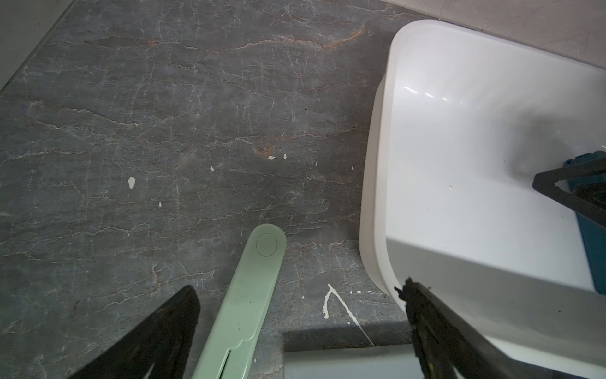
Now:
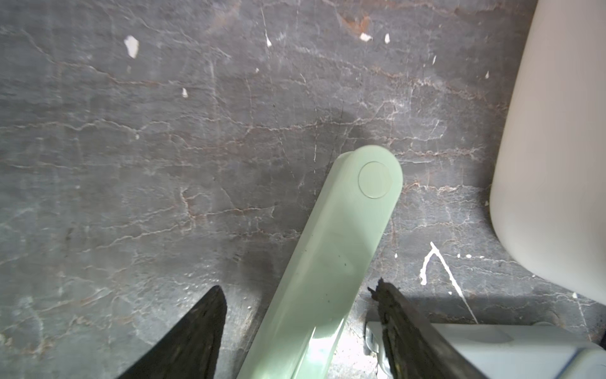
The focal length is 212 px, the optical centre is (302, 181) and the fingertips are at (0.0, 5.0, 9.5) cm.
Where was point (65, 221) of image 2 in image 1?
[75, 295]
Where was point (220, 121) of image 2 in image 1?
[180, 218]
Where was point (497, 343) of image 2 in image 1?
[373, 355]
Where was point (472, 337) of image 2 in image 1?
[357, 354]
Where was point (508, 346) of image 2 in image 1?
[382, 357]
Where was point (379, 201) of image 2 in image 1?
[270, 258]
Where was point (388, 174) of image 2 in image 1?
[275, 240]
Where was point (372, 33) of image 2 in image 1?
[275, 155]
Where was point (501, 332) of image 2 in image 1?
[384, 349]
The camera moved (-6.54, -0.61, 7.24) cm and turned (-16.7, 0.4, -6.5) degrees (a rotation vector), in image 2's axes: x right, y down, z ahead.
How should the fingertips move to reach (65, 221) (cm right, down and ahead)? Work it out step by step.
Same point in image 1: (75, 295)
Lens distortion: small, but non-square pixels can throw off triangulation
Estimated depth ≈ 10.7 cm
Right of the camera = (x - centre x) × depth / focal length = (65 - 302) × 10.7 / 212 = -12.0 cm
Down from the camera = (y - centre y) × depth / focal length = (221 - 181) × 10.7 / 212 = 2.0 cm
Offset = (right, down, depth) - fingertips = (-12.0, 2.0, 10.7) - (0.0, 5.0, 9.5) = (-12.0, -3.0, 1.2) cm
If I closed now, would that point be between the fingertips? no
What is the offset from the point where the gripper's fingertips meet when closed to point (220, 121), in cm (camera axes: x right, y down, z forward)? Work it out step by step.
Same point in image 1: (180, 218)
Lens distortion: small
Without the rotation = (180, 218) rotated by (16.7, -0.4, 6.5) degrees = (178, 142)
Parallax in x = 178 - 220 = -42 px
Pixels from centre = 178 - 302 = -124 px
Depth = (focal length × move right - pixels from centre × move ahead) / parallax = (212 × (-6.54) - (-124) × 7.24) / (-42) = (-1386.48 - (-897.76)) / (-42) = -488.72 / (-42) = 11.6 cm
Right of the camera ≈ -4.5 cm
Down from the camera ≈ -3.1 cm
Offset = (right, down, depth) - fingertips = (-4.5, -3.1, 11.6) - (0.0, 5.0, 9.5) = (-4.5, -8.1, 2.1) cm
If I closed now, would that point be between the fingertips? no
